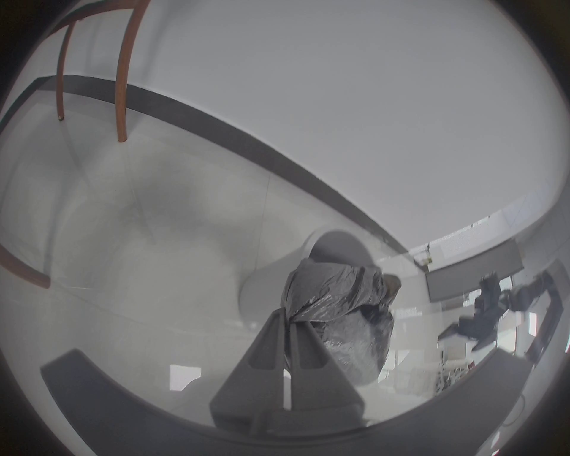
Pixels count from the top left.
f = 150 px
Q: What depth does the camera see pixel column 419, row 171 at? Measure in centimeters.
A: It's 47.5 cm away.
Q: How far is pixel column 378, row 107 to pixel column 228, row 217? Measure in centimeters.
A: They're about 51.7 cm apart.
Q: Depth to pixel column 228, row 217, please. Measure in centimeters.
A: Looks like 38.3 cm.
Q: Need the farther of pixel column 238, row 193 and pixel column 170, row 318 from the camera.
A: Pixel column 238, row 193 is more distant.
